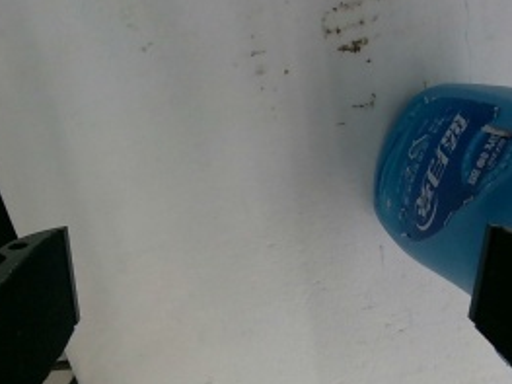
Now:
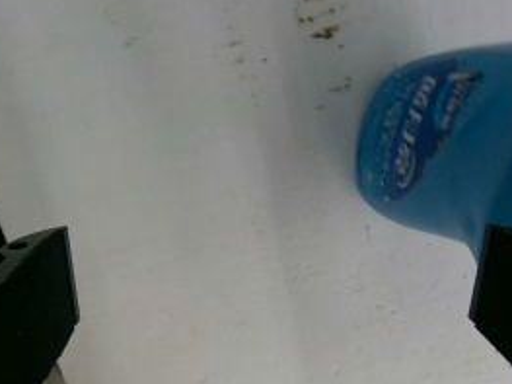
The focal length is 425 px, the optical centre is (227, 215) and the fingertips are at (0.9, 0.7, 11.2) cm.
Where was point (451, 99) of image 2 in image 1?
[483, 154]
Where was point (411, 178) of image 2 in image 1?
[432, 224]
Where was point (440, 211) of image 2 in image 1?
[459, 265]
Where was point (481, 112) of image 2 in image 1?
out of view
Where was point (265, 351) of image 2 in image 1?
[270, 359]
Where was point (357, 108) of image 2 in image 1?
[380, 126]
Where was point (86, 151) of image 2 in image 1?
[98, 156]
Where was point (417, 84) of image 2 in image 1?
[447, 121]
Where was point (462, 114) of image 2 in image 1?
[492, 175]
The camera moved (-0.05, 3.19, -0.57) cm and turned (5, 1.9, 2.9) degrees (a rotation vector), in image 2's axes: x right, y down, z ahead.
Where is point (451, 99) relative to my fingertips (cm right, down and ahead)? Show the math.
Match in image 1: (483, 154)
Lens distortion: small
With the camera's turn undone = (483, 154) rotated by (-5, -1.9, -2.9) degrees = (459, 180)
Disparity in y = 180 − 99 = 81 px
Pixels from centre = 180 − 215 = -35 px
Depth = (focal length × move down − pixels from centre × move ahead) / disparity = (425 × 3.19 − (-35) × (-0.57)) / 81 = (1355.75 − 19.95) / 81 = 1335.8 / 81 = 16.5 cm
Right of the camera = (x − centre x) × depth / focal length = (451 − 227) × 16.5 / 425 = 8.7 cm
Down from the camera = (y − centre y) × depth / focal length = (99 − 215) × 16.5 / 425 = -4.5 cm
From the fingertips = (right, down, depth) − fingertips = (8.7, -4.5, 16.5) − (0.9, 0.7, 11.2) = (7.8, -5.2, 5.3) cm
Between the fingers? no
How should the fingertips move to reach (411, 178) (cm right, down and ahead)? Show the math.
Match in image 1: (432, 224)
Lens distortion: small
With the camera's turn undone = (432, 224) rotated by (-5, -1.9, -2.9) degrees = (417, 251)
Disparity in y = 251 − 178 = 73 px
Pixels from centre = 251 − 215 = 36 px
Depth = (focal length × move down − pixels from centre × move ahead) / disparity = (425 × 3.19 − 36 × (-0.57)) / 73 = (1355.75 − (-20.52)) / 73 = 1376.27 / 73 = 18.9 cm
Right of the camera = (x − centre x) × depth / focal length = (411 − 227) × 18.9 / 425 = 8.2 cm
Down from the camera = (y − centre y) × depth / focal length = (178 − 215) × 18.9 / 425 = -1.6 cm
From the fingertips = (right, down, depth) − fingertips = (8.2, -1.6, 18.9) − (0.9, 0.7, 11.2) = (7.3, -2.3, 7.7) cm
Between the fingers? no
